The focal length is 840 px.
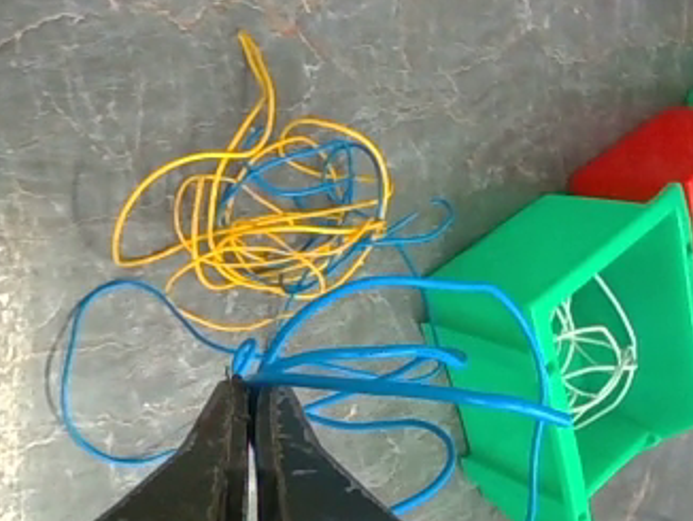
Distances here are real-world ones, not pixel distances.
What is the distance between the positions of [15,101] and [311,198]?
0.137 meters

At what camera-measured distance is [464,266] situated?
0.423 m

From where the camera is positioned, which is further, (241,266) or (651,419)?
(651,419)

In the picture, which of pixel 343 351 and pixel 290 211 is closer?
pixel 290 211

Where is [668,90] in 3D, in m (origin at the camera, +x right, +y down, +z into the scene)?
(0.197, -0.104, 0.537)

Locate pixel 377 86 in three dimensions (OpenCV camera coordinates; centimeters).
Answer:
(1.3, -8.0, 39.1)

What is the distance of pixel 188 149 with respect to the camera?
1.094 ft

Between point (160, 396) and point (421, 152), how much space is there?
0.572 ft

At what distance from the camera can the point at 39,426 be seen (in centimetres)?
31.0

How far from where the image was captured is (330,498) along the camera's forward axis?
0.294 feet

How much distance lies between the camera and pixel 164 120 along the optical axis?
32.5 centimetres

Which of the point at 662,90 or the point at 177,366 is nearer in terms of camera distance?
the point at 177,366

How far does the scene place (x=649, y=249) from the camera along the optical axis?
44.0 cm

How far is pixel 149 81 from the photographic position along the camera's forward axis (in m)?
0.319

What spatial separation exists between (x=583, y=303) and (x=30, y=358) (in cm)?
30.9

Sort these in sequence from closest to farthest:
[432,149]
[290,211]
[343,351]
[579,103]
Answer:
[290,211]
[343,351]
[432,149]
[579,103]

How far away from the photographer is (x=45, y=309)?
12.01 inches

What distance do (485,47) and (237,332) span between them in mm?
194

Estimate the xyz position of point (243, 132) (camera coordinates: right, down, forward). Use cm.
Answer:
(-4.4, -5.3, 34.8)

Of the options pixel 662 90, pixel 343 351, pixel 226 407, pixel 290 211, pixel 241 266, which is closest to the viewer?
pixel 226 407

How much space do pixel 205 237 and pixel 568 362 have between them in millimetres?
255

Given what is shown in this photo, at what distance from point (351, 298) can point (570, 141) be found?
173 millimetres

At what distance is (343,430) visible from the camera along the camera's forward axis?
0.410 meters
